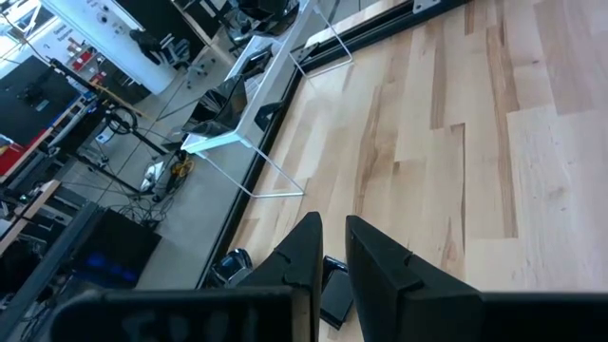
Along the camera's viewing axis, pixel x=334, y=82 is 24.8 inches out.
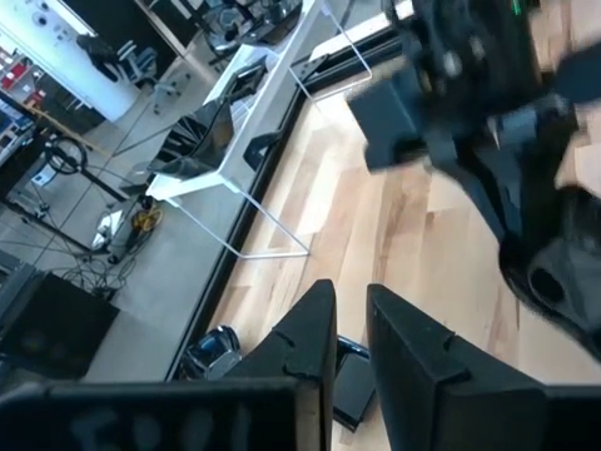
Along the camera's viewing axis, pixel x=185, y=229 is 112.6 inches out.
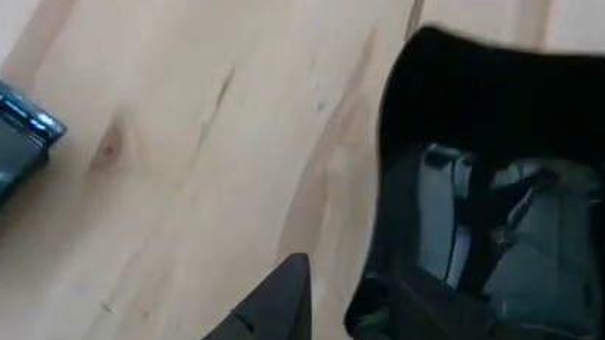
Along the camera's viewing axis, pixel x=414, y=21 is 6.7 inches out.
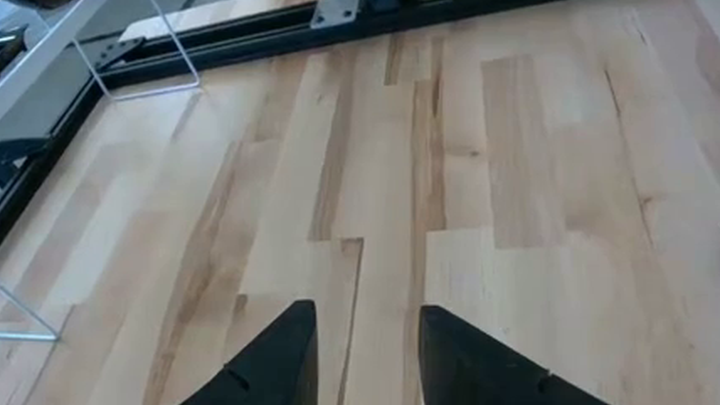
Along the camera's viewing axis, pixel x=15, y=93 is 14.4 inches out.
